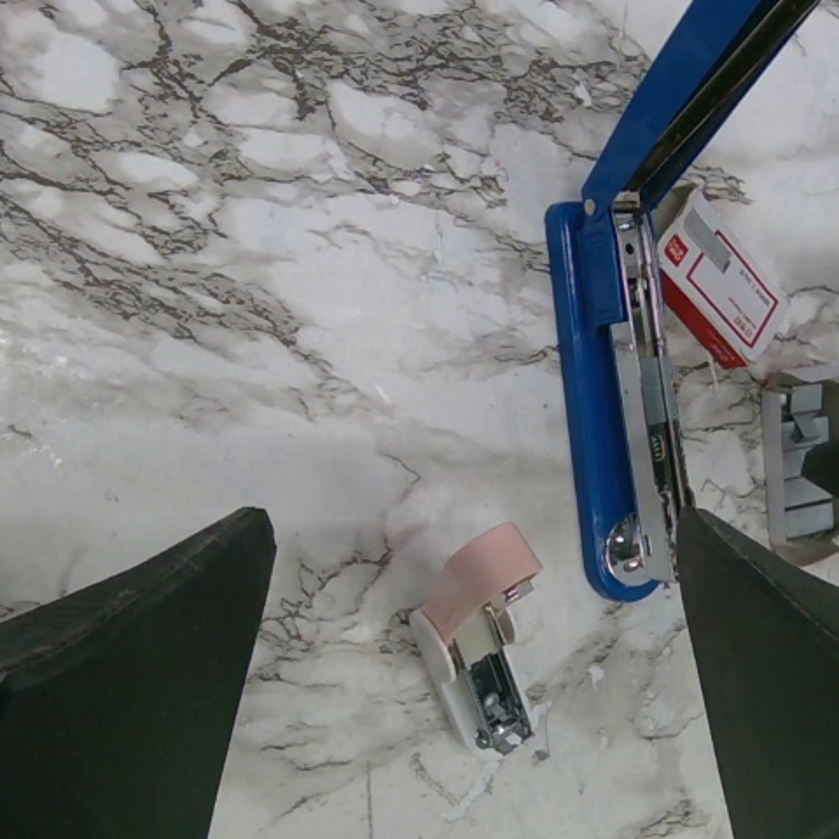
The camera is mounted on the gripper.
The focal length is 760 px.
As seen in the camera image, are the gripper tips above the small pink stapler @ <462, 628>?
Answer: yes
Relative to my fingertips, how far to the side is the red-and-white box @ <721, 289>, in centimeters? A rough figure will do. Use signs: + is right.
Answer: 9
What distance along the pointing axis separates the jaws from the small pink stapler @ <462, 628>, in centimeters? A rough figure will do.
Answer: 2
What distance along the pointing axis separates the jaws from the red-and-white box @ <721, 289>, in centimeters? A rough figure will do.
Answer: 15
